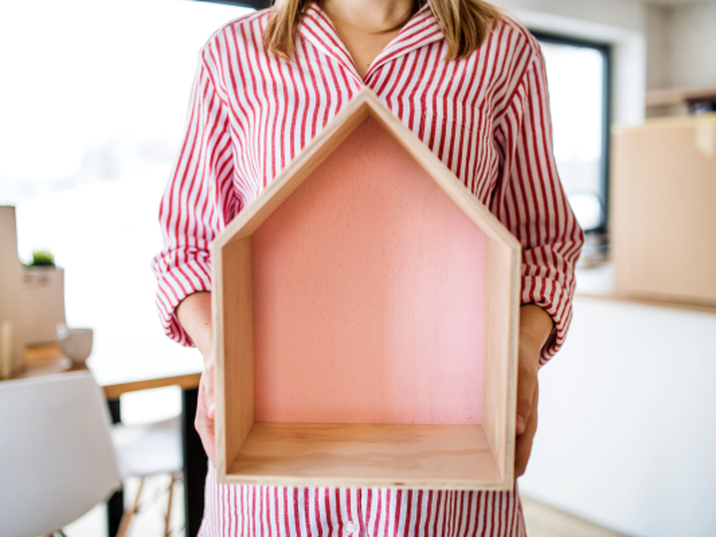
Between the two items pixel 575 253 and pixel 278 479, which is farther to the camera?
pixel 575 253

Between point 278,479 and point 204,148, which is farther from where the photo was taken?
point 204,148

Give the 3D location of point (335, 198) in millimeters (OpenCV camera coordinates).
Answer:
(-23, -72, 598)

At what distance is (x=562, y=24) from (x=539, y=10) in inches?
11.0

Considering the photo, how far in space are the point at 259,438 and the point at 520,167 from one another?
1.46 ft

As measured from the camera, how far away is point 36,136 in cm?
225

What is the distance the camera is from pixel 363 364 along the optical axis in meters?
0.60

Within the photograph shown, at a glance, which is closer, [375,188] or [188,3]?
[375,188]

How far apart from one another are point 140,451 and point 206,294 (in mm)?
1293

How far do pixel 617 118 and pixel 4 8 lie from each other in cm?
355

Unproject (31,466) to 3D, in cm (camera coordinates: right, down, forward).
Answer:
(-71, 43, 125)

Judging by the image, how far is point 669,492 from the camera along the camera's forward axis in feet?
6.16

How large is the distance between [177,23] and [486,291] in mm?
2382

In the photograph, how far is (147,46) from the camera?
2448 mm

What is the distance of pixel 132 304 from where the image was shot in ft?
8.71

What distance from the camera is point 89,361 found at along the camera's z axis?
168 cm

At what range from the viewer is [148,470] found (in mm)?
1663

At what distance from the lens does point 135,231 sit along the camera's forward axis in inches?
102

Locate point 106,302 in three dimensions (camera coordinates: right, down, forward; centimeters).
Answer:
(-112, 15, 259)

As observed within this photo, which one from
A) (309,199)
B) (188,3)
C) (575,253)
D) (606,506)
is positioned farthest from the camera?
(188,3)

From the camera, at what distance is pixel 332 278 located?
602mm

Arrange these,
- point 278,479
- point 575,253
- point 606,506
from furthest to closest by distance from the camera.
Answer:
1. point 606,506
2. point 575,253
3. point 278,479

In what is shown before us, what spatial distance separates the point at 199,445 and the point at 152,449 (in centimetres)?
20
